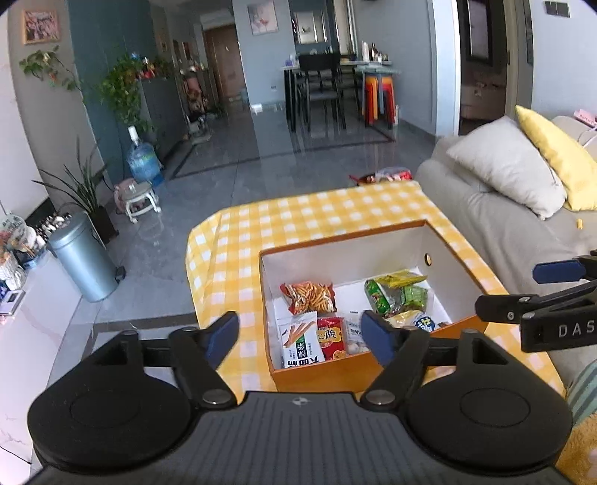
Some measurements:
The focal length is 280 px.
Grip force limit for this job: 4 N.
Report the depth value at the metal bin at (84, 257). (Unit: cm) 100.3
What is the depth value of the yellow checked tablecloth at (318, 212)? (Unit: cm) 71.6
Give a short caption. A robot gripper faces an open box of snack packs in a living area.
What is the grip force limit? The grip force limit is 4 N.
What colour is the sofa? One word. Grey
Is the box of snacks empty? No, it holds packs.
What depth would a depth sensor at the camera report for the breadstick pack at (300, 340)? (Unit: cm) 38.7
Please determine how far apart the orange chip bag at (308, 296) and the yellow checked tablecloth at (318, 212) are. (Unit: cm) 33.0
